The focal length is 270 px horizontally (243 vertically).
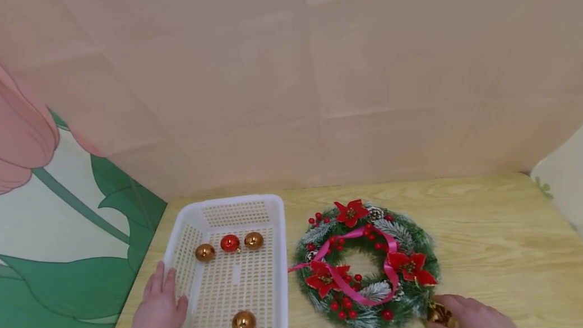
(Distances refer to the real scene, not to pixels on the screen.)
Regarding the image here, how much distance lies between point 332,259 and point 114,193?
53.9 centimetres

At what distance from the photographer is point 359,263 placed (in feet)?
1.913

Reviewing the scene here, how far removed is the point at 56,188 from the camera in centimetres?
48.9

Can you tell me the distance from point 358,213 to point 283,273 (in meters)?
0.227

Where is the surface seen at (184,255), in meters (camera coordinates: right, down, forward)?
(-0.249, 0.237, 0.596)

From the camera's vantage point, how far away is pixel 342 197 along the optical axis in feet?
2.436

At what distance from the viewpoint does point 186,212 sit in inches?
25.10

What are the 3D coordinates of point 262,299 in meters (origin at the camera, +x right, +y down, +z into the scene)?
(-0.063, 0.322, 0.550)

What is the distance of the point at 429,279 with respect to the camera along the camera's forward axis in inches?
18.89

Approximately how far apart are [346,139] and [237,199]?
0.988ft

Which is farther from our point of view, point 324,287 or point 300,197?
point 300,197

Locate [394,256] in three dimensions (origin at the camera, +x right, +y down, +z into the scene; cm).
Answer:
(19.6, 19.6, 50.9)

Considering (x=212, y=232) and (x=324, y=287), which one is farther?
(x=212, y=232)

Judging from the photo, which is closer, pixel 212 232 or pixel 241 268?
pixel 241 268

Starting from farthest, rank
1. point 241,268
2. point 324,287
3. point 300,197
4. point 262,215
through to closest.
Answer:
point 300,197 → point 262,215 → point 241,268 → point 324,287

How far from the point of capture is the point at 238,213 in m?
0.671

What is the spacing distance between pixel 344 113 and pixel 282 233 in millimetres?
301

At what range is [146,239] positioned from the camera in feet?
2.284

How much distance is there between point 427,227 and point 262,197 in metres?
0.397

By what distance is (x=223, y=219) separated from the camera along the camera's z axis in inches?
27.10

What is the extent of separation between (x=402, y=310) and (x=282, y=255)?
23.5cm

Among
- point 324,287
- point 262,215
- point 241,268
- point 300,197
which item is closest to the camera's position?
point 324,287

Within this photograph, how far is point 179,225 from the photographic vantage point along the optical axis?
616 mm
